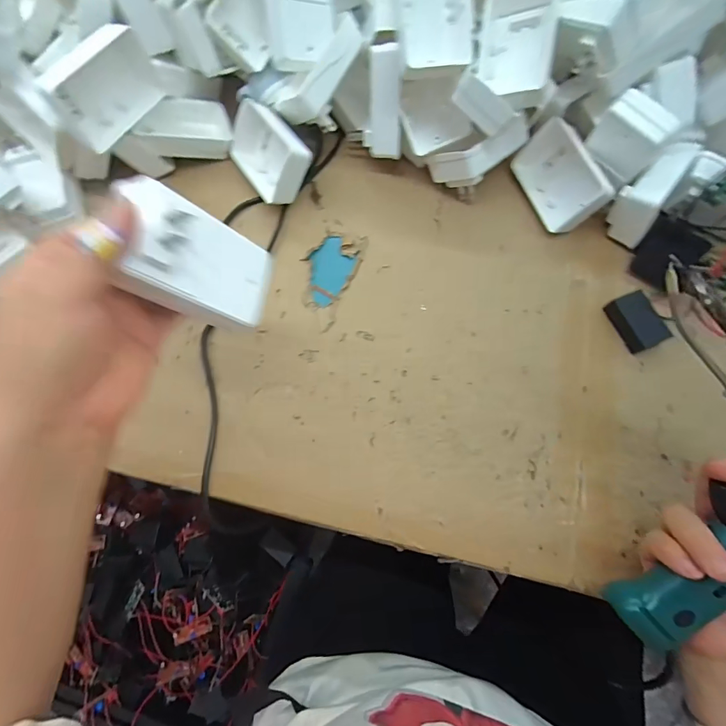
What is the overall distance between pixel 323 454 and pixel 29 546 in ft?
0.597

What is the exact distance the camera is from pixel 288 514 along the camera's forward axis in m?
0.303

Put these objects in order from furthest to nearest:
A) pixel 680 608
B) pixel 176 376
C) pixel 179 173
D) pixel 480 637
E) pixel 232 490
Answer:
pixel 480 637 → pixel 179 173 → pixel 176 376 → pixel 232 490 → pixel 680 608

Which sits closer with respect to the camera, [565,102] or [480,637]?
[565,102]

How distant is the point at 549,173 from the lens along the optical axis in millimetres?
395

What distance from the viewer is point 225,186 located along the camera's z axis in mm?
412

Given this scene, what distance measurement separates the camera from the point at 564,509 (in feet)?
1.000

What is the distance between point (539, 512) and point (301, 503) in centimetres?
18.1

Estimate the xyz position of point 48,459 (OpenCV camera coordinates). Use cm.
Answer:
(-13.9, 4.2, 17.7)

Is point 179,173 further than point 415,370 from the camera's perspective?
Yes

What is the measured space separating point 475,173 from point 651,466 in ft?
0.936

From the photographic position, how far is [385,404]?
332 millimetres

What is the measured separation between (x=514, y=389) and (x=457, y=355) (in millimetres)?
55

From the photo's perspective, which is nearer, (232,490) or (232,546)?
(232,490)

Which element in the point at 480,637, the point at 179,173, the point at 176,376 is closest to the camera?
the point at 176,376

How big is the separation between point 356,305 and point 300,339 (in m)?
0.058

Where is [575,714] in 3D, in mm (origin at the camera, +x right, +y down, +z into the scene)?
(213, 352, 402)

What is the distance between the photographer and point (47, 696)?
218 millimetres

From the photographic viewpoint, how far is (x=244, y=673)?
50.1 centimetres

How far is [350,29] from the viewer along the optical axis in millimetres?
346

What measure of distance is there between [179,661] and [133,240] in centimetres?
55.7

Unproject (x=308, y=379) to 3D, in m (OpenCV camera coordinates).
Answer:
(-0.045, 0.014, 0.338)

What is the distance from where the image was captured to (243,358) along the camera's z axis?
1.121 feet
